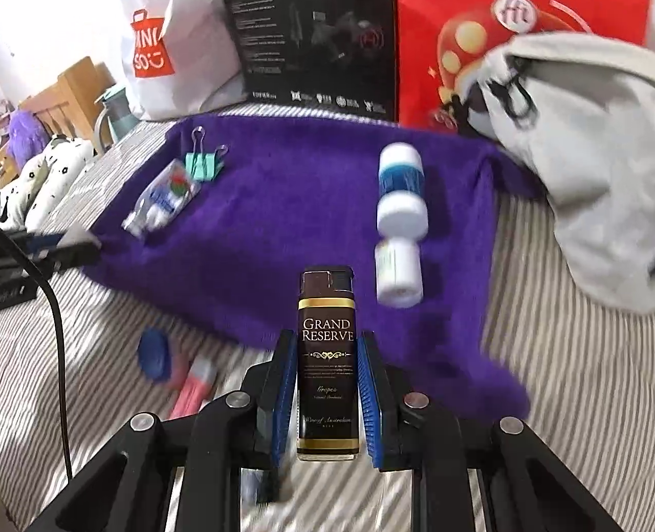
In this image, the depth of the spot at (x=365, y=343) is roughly 11.1cm.
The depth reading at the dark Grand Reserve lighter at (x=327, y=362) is 11.4cm.
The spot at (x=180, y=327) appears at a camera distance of 21.3cm.
